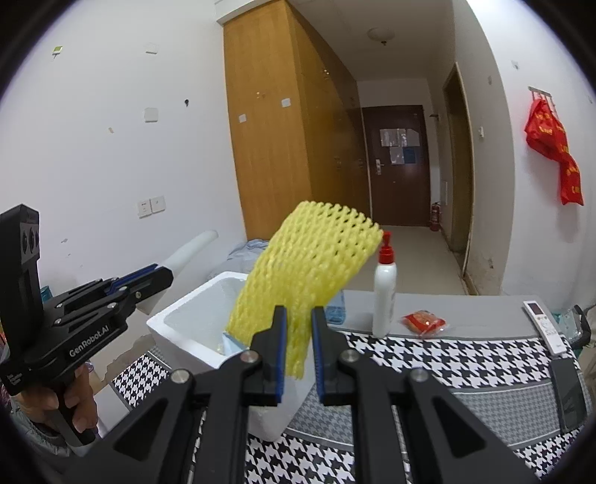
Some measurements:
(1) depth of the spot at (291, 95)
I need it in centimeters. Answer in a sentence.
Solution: The spot at (291, 95) has a depth from the camera of 122.0 centimeters.
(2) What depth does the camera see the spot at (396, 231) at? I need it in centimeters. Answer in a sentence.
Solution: From the lens, the spot at (396, 231) is about 337.3 centimeters away.
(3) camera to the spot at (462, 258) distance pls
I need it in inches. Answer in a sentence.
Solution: Along the camera's viewing axis, the spot at (462, 258) is 82.6 inches out.
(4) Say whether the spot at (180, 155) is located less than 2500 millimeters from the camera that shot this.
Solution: Yes
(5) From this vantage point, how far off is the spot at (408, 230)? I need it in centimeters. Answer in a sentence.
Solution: The range from the camera to the spot at (408, 230) is 332.5 centimeters.
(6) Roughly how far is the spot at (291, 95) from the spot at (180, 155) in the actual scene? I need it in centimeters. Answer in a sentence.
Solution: distance from the spot at (291, 95) to the spot at (180, 155) is roughly 79.3 centimeters
